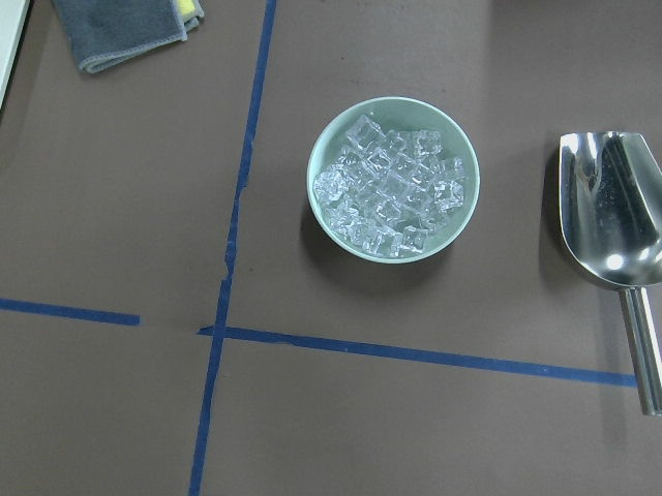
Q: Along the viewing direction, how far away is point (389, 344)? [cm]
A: Looks like 41.5 cm.
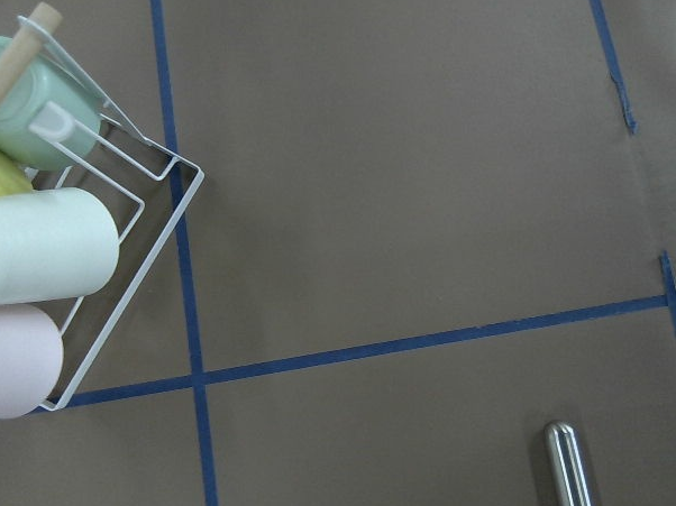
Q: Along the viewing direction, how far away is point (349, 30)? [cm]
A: Looks like 47.9 cm.
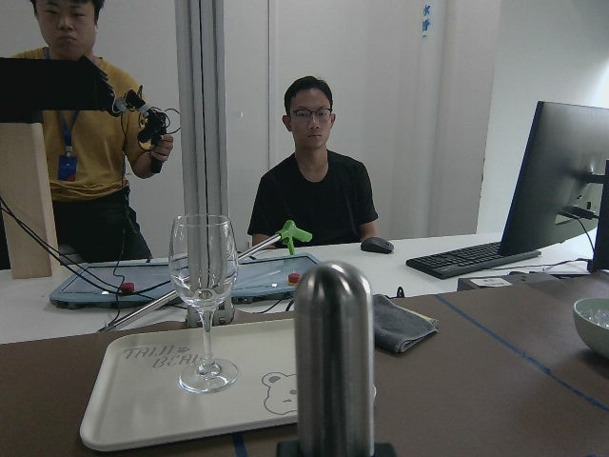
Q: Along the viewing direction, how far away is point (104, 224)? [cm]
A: Looks like 150.0 cm.
